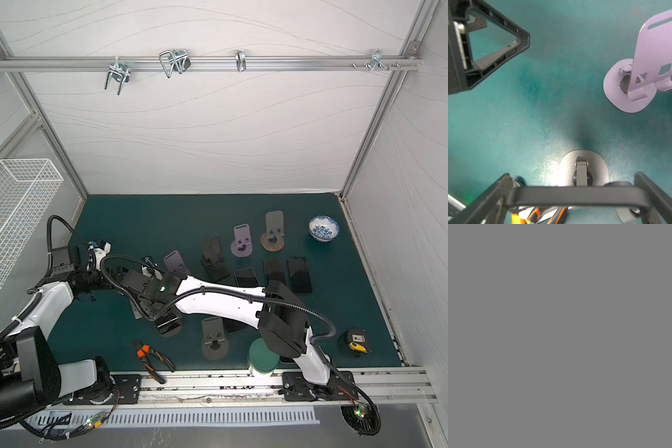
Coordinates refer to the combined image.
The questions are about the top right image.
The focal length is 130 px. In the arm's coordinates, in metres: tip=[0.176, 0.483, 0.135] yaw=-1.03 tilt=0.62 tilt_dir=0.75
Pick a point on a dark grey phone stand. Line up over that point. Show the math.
Dark grey phone stand: pixel (583, 166)
Spot straight below the gripper: (570, 180)
Error right in the image ≈ 0.004 m
Error up in the image ≈ -0.018 m, ignoring height (the point only appears above the landing spot because of the viewpoint)
Image right, in the arm's axes = (cos(yaw), sin(yaw)) = (cos(-1.03), sin(-1.03)) = (0.515, -0.857)
Image up, in the arm's axes = (-sin(yaw), cos(yaw)) = (0.857, 0.515)
Move = error right · image right + error up · image up = 0.004 · (0.515, -0.857) + (-0.018) · (0.857, 0.515) = (-0.013, -0.013) m
New position = tip + move = (0.176, 0.483) + (-0.013, -0.013) = (0.163, 0.470) m
Distance to move = √((-0.013)² + (-0.013)²) = 0.018 m
Already lined up (within 0.02 m)? 0.018 < 0.02, so yes
